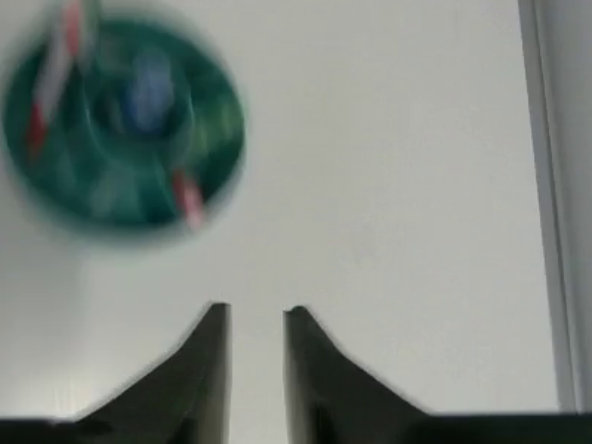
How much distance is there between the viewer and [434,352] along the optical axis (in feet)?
1.799

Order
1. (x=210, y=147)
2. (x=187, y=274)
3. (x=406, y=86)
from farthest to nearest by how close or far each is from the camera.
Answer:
(x=406, y=86) > (x=187, y=274) > (x=210, y=147)

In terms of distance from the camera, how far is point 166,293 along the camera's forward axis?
43.3 centimetres

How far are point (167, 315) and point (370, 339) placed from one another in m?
0.185

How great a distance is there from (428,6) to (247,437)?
1.449 feet

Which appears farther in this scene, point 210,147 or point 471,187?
point 471,187

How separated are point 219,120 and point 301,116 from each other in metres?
0.138

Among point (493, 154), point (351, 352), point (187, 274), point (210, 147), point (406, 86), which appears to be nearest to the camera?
point (210, 147)

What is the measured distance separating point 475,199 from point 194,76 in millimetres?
338

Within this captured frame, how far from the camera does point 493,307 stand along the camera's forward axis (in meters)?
0.592

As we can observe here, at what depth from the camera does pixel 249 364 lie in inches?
18.04

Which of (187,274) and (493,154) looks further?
(493,154)

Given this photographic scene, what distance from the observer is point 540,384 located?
2.023 feet

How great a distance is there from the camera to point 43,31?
41.0 cm

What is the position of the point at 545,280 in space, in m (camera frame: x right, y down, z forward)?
(0.268, 0.063, 0.637)

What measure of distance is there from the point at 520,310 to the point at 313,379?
0.569 m

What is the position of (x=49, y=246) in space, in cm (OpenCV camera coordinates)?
(-17.2, 1.7, 39.7)

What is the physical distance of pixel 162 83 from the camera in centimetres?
33.5

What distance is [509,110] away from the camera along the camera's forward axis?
0.632m

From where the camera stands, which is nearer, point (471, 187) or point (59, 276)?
point (59, 276)

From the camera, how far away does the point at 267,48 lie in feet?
1.628

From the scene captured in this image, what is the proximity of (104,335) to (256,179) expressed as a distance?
171 millimetres

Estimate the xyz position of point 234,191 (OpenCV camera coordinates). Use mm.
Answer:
(-50, -24, 468)
